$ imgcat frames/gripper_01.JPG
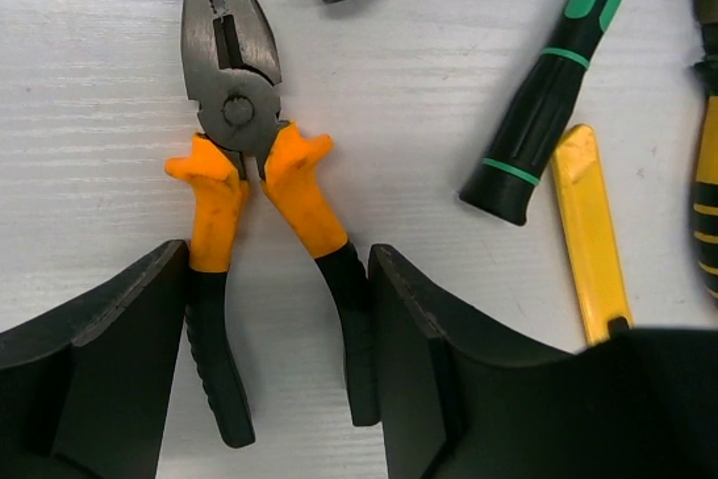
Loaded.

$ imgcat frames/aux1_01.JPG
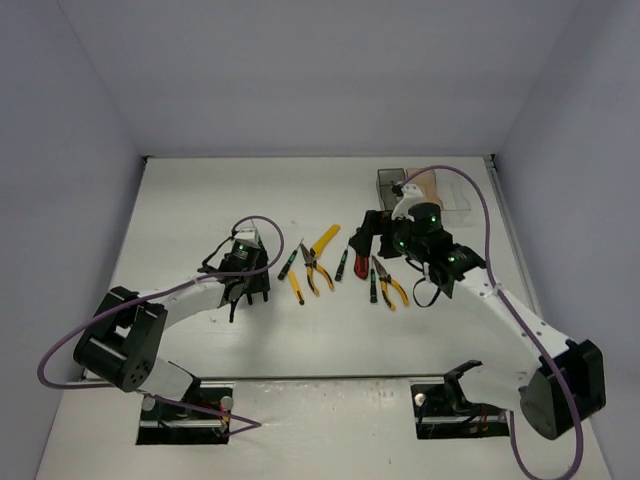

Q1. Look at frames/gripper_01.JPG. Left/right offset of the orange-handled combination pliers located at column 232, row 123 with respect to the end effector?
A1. It's 1.1 centimeters left.

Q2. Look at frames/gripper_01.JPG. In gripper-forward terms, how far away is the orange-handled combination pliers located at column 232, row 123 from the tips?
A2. Around 1.6 centimeters forward.

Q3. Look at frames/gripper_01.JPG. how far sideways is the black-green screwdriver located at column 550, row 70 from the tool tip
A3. 7.5 centimeters right.

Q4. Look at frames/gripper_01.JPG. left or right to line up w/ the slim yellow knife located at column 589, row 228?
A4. That's right.

